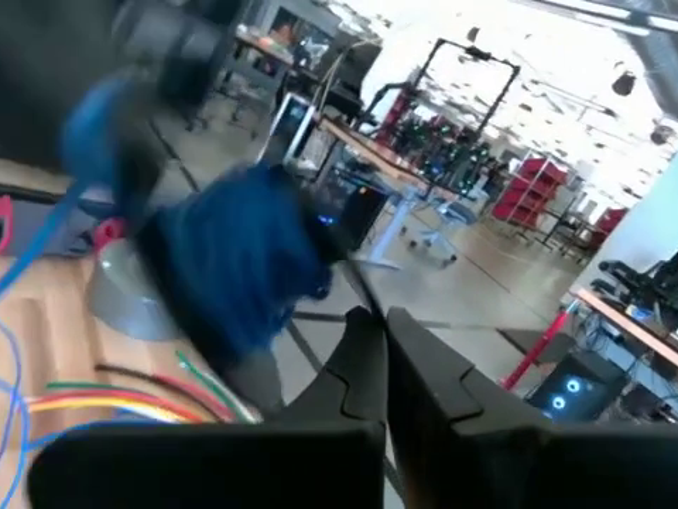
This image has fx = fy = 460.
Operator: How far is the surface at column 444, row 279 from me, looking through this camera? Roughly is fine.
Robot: Maybe 413 cm.
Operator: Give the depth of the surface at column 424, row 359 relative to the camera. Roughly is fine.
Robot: 8 cm.
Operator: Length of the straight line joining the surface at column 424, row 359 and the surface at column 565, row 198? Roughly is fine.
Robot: It comes to 594 cm.
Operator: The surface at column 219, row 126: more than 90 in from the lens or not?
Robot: yep
